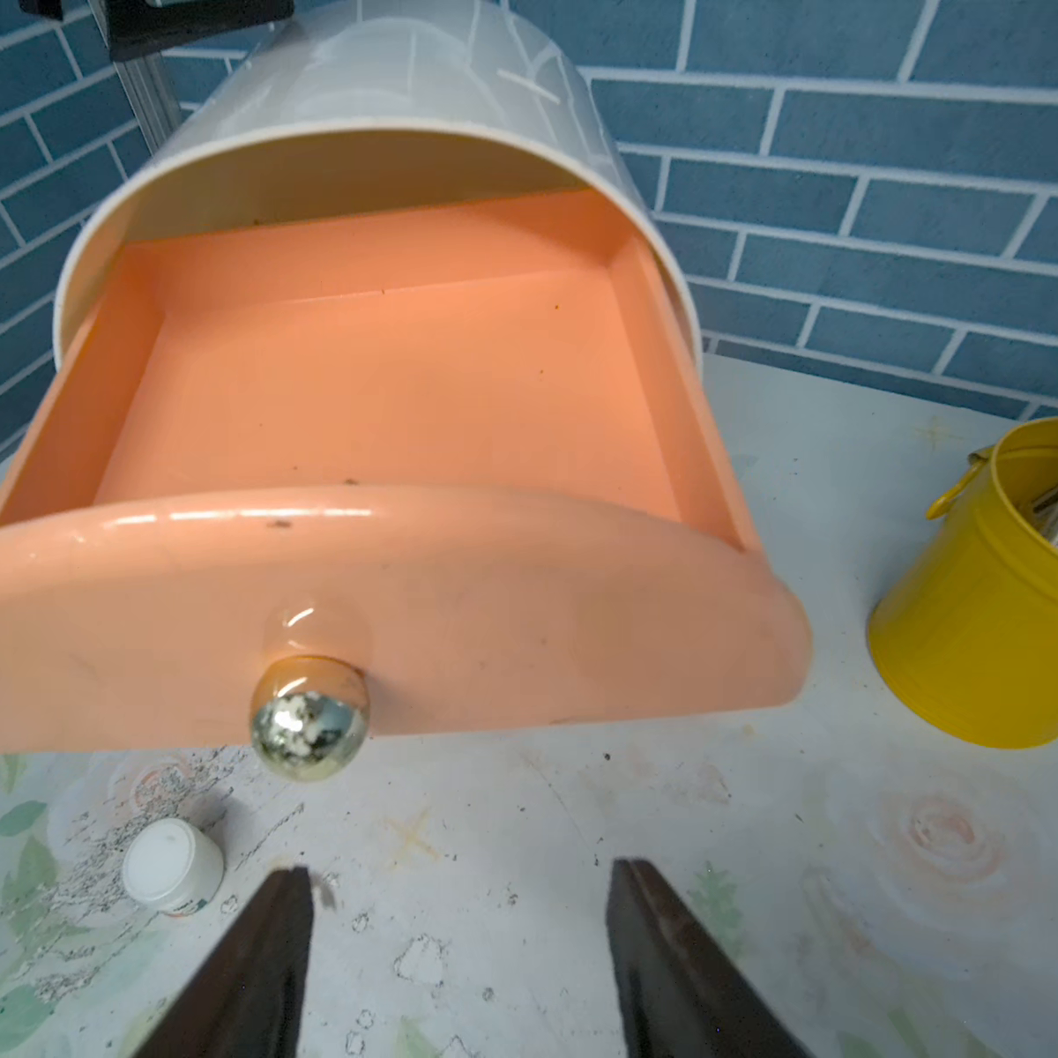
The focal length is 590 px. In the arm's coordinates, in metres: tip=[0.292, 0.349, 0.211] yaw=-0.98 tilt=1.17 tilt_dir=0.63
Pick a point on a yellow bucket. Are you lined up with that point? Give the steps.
Yellow bucket: at (1009, 641)
Spot straight below the gripper: (501, 1017)
Offset right in the image ≈ 0.223 m
Offset up in the image ≈ 0.113 m
Image right, in the arm's axes = (cos(yaw), sin(yaw)) = (cos(-0.98), sin(-0.98)) = (0.557, -0.830)
Image up, in the arm's axes = (-sin(yaw), cos(yaw)) = (0.830, 0.557)
Move = offset right * image right + offset up * image up = 0.223 * (0.557, -0.830) + 0.113 * (0.830, 0.557) = (0.218, -0.122) m
Target = tip + move = (0.292, 0.349) + (0.218, -0.122) = (0.510, 0.227) m
Distance to move = sqrt(0.218^2 + (-0.122)^2) = 0.250 m
Lined up (within 0.02 m)? 0.250 >= 0.02, so no
